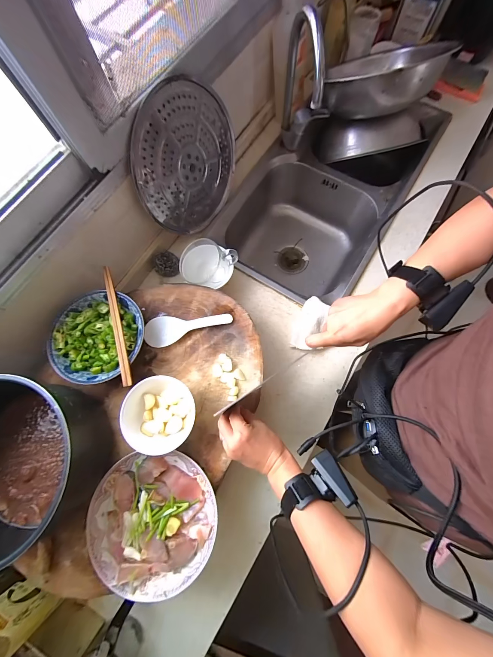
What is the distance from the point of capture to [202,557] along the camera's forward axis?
39.3 cm

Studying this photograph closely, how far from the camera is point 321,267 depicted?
85.3 cm

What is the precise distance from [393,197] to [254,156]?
16.57 inches

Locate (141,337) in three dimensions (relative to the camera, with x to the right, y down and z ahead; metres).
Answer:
(-0.192, 0.016, 0.466)

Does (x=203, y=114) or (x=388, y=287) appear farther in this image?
(x=203, y=114)

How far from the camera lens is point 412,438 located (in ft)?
1.190

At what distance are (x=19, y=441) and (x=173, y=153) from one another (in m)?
0.597

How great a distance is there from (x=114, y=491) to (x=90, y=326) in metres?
0.284

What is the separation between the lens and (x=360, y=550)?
0.929 ft

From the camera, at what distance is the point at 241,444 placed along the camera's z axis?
36.1cm

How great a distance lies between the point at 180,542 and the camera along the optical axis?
392 mm

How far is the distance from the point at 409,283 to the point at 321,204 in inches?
24.02

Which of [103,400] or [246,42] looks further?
[246,42]

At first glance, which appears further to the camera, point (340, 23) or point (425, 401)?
point (340, 23)

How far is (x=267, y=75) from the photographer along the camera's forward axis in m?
0.666

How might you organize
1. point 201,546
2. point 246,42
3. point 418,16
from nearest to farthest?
point 201,546, point 246,42, point 418,16

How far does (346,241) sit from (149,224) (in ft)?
1.973

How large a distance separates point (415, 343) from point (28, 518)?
0.703m

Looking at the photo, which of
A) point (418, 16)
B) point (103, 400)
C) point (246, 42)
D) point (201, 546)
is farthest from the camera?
point (418, 16)

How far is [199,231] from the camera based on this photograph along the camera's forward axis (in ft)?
2.161

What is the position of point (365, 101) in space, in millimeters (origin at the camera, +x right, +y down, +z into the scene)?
(278, -529, 596)

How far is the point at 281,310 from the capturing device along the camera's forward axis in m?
0.614

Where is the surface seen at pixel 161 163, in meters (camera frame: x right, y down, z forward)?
(-0.168, -0.324, 0.504)
